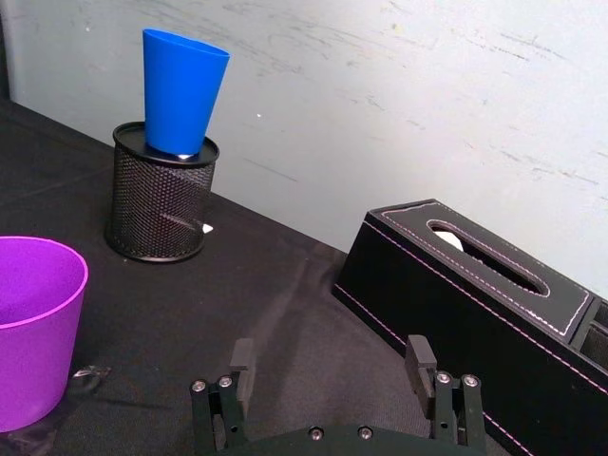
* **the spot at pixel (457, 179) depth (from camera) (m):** 0.616
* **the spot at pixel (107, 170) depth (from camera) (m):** 0.436
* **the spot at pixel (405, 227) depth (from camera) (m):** 0.315
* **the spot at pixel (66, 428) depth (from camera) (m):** 0.192
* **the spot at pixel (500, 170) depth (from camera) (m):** 0.589
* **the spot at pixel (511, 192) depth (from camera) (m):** 0.595
